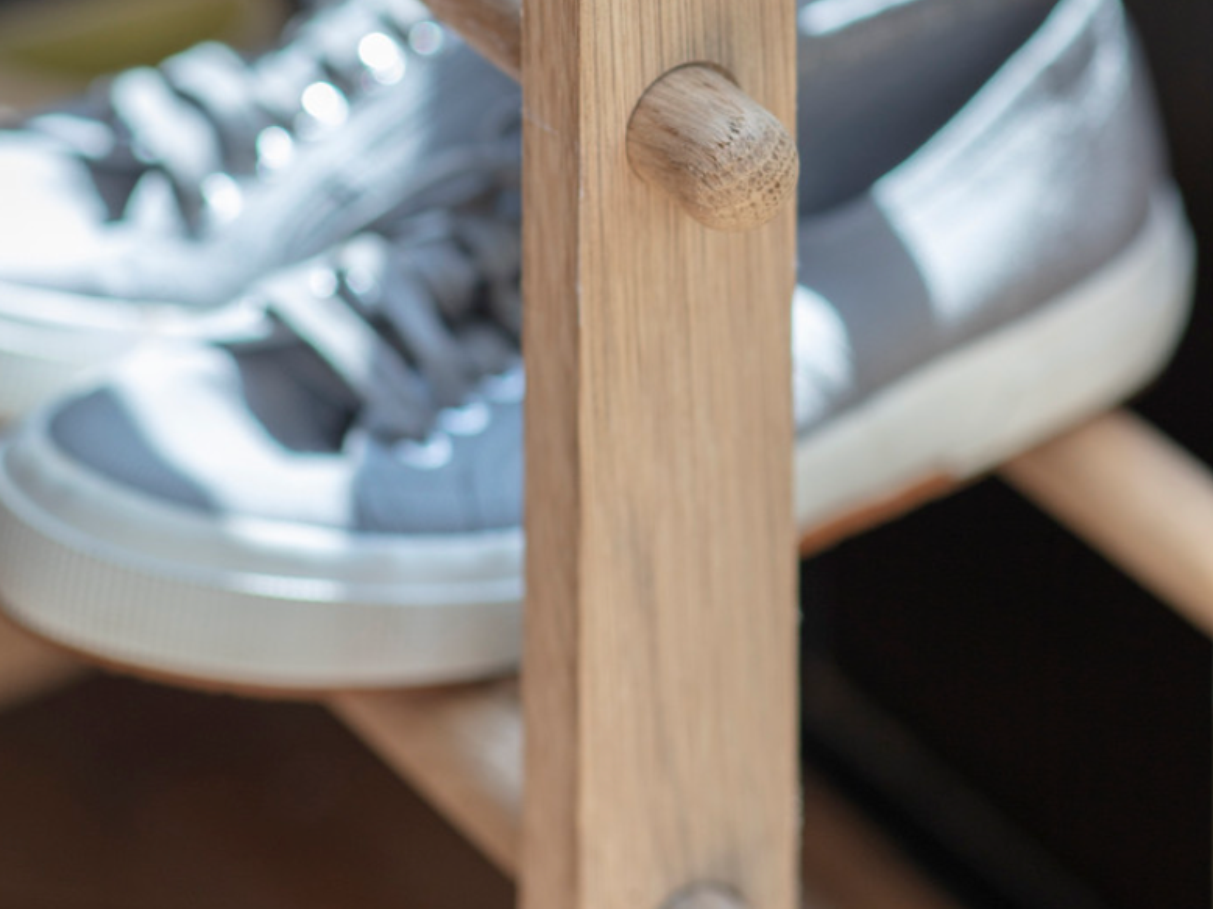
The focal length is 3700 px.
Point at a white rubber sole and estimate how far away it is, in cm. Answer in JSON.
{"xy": [1007, 382], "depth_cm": 80.2}
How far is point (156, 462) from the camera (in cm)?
77.3
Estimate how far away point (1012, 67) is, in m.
0.810
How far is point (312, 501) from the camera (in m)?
0.765
